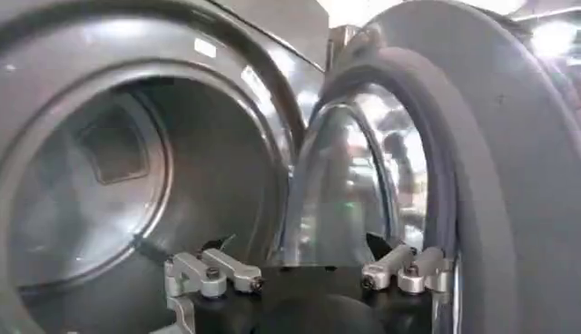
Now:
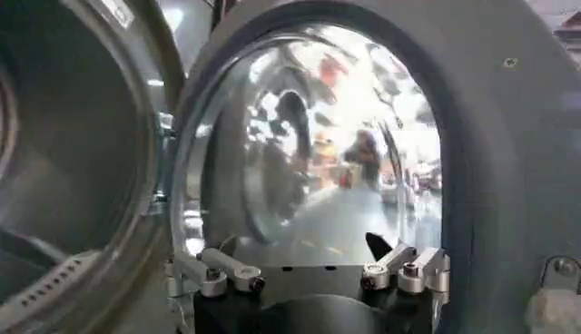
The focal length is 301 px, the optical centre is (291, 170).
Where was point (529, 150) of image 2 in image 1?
out of view
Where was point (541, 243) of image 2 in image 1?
out of view
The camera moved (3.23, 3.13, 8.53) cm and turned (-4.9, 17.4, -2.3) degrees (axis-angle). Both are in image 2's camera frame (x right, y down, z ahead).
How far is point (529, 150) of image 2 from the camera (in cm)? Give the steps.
Same point in image 1: out of view, so can't triangulate
Estimated depth ~ 15.1 cm
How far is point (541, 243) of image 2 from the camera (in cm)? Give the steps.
Same point in image 1: out of view, so can't triangulate
Estimated depth ~ 15.2 cm
